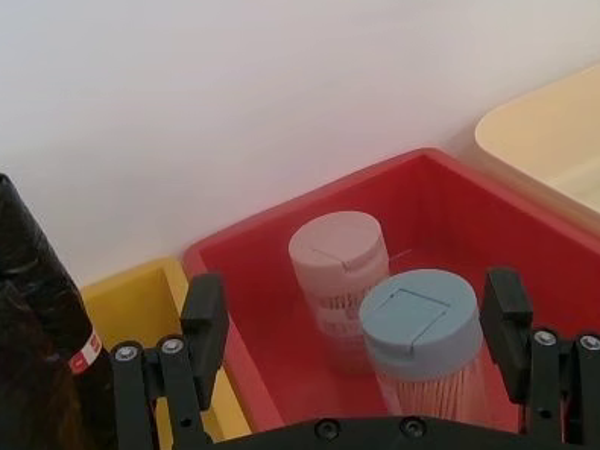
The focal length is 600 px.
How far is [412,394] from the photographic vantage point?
9.60 inches

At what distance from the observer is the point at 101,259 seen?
364 millimetres

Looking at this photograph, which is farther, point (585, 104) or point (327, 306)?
point (585, 104)

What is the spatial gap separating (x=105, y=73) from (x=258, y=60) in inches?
3.34

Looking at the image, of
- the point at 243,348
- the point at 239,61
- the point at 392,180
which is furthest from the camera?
the point at 392,180

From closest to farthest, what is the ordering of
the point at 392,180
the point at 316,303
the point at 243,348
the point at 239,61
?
the point at 243,348
the point at 316,303
the point at 239,61
the point at 392,180

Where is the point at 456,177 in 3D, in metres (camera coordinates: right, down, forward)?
(0.097, -0.030, 0.366)

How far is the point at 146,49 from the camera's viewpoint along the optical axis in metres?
0.331

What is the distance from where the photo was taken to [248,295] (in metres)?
0.386

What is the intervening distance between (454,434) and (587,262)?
201 mm

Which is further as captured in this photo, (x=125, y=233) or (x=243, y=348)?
(x=125, y=233)

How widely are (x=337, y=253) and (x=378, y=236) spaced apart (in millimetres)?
23

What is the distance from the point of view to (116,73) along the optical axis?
0.331 meters

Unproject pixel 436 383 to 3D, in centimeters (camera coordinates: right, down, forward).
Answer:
(5.5, 6.4, 23.7)

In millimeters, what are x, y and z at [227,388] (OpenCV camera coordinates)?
(-31, 70, 259)

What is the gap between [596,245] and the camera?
0.885 feet

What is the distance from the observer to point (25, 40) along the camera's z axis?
311mm

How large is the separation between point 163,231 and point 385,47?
0.586 ft

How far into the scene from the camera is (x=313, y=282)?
0.304 metres

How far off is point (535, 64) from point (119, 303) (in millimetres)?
324

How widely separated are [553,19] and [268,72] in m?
0.209

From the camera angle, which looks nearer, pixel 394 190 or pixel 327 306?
pixel 327 306

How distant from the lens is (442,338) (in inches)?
8.94
